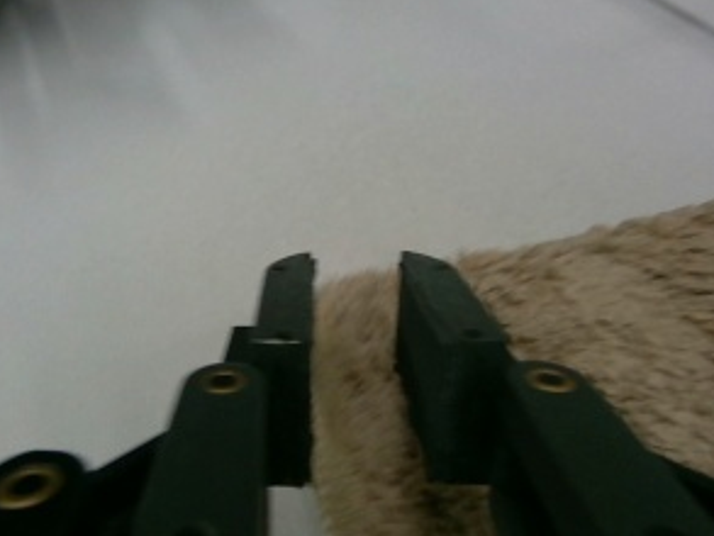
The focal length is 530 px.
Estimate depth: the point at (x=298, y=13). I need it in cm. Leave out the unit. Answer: 23.4
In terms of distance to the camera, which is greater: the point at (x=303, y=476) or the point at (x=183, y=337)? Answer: point at (x=183, y=337)
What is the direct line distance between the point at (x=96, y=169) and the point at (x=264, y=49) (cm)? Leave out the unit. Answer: 8.7
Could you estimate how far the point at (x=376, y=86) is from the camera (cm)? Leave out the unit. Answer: 20.2
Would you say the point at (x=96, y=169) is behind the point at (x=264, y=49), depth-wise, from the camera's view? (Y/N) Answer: N
